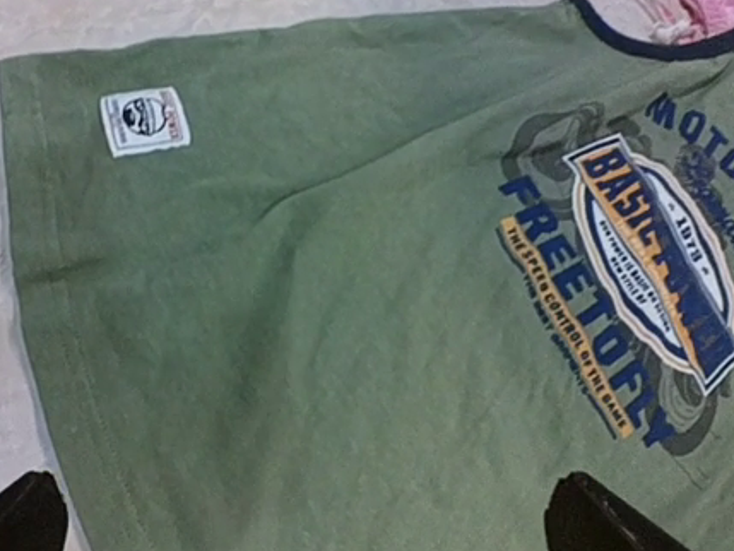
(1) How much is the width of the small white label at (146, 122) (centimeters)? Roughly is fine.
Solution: 4 centimeters
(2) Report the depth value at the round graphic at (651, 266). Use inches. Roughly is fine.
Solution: 13 inches
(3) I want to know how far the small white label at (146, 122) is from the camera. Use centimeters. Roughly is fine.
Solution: 29 centimeters
